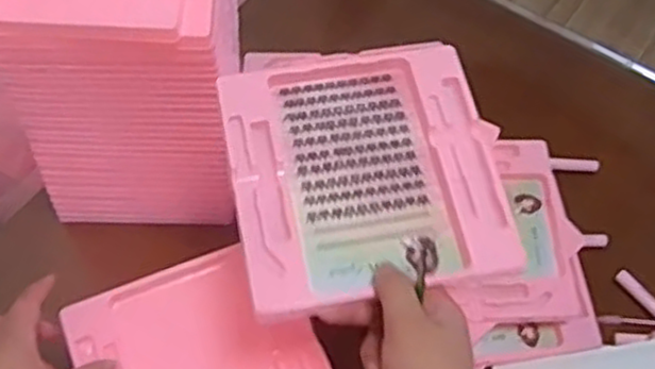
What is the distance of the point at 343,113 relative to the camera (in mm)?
593

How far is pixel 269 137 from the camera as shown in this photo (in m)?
0.57

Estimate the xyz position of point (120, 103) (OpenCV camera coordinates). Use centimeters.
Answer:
(-19.0, -7.4, 70.1)

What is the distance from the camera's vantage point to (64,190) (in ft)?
2.65

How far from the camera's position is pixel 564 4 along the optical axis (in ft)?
7.45

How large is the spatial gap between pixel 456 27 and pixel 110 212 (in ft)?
1.80

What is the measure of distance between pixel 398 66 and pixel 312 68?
0.07 metres

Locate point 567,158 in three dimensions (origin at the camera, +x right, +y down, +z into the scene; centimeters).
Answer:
(28.1, -3.0, 90.7)

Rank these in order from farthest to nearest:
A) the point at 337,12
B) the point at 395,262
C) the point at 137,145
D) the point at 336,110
the point at 337,12 > the point at 137,145 > the point at 336,110 > the point at 395,262

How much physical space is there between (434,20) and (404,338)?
702mm

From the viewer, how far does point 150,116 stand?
0.71 m

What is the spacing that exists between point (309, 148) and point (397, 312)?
0.15 meters

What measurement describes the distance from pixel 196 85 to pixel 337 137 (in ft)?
0.49

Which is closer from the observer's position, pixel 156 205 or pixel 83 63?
pixel 83 63

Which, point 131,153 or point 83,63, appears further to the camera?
point 131,153

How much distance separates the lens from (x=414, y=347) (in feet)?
1.55

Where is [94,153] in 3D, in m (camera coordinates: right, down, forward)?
(-0.236, -0.031, 0.771)

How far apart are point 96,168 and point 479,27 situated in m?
0.57

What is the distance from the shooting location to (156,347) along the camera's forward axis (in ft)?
2.09

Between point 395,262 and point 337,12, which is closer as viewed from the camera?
point 395,262

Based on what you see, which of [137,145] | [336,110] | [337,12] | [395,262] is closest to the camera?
[395,262]

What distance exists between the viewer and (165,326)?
25.32 inches

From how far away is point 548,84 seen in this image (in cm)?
104.6
